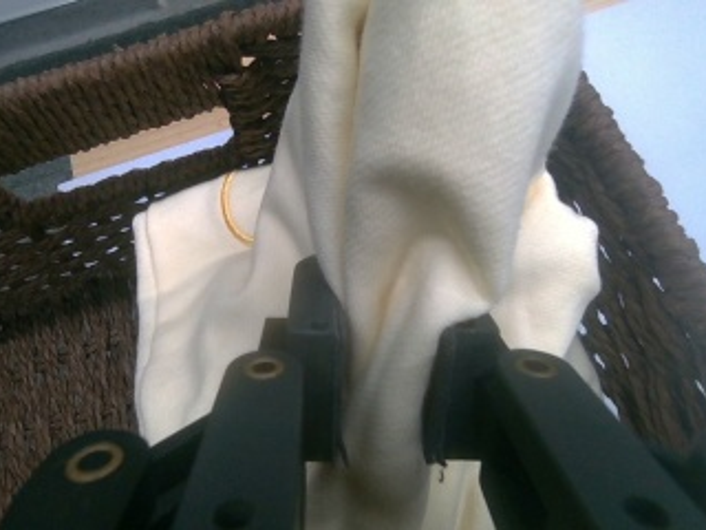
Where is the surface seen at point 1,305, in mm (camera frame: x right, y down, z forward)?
(-158, 18, 204)

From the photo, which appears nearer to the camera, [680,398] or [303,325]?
[303,325]

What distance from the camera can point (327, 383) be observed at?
8.0 cm

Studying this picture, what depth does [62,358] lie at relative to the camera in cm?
20.8

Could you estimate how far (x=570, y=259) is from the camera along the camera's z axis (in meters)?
0.10

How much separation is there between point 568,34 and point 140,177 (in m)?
0.15

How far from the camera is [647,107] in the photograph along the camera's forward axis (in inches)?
10.82

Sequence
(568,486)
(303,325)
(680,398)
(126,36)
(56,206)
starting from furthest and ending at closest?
(126,36), (56,206), (680,398), (303,325), (568,486)

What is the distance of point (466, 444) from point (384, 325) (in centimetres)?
2.5

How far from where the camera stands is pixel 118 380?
0.668ft

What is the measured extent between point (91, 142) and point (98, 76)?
2.6 centimetres

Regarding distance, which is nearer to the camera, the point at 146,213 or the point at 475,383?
the point at 475,383

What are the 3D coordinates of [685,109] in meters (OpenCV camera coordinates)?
(0.181, -0.085, 0.274)

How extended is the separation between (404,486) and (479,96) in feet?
0.23

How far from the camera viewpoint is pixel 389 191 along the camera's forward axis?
79 mm

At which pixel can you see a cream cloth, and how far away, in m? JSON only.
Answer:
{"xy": [426, 197], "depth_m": 0.077}

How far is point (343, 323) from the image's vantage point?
86 millimetres

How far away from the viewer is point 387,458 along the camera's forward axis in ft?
0.29
